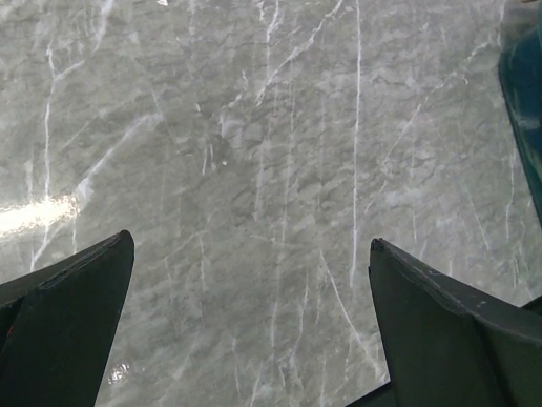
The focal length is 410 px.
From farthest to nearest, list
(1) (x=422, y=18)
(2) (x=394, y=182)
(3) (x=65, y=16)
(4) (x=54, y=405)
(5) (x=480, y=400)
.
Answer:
(1) (x=422, y=18), (2) (x=394, y=182), (3) (x=65, y=16), (4) (x=54, y=405), (5) (x=480, y=400)

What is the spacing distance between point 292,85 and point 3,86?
25.3 centimetres

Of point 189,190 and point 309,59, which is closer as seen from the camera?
point 189,190

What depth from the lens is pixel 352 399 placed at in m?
0.398

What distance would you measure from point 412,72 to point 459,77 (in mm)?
72

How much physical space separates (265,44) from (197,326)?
27.5cm

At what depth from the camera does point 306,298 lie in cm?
39.2

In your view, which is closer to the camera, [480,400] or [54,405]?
[480,400]

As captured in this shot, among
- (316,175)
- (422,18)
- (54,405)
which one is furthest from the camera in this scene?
(422,18)

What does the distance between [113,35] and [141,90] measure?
5.4cm

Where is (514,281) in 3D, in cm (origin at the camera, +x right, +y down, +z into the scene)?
(29.2, 9.3, 49.4)

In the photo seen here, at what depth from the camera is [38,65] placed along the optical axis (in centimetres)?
32.8

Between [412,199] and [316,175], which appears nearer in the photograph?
[316,175]

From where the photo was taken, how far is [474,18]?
1.712 ft

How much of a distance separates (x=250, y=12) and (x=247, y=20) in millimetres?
10

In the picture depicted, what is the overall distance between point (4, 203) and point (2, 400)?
280mm

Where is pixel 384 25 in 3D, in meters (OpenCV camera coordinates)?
(0.130, -0.203, 0.465)

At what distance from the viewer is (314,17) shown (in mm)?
431

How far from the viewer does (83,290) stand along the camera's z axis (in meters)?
0.109

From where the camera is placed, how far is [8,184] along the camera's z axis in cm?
31.1

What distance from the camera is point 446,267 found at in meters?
0.458

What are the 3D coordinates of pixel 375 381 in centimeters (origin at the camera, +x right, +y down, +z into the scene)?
(10.4, 17.6, 41.0)

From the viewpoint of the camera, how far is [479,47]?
51.8 centimetres
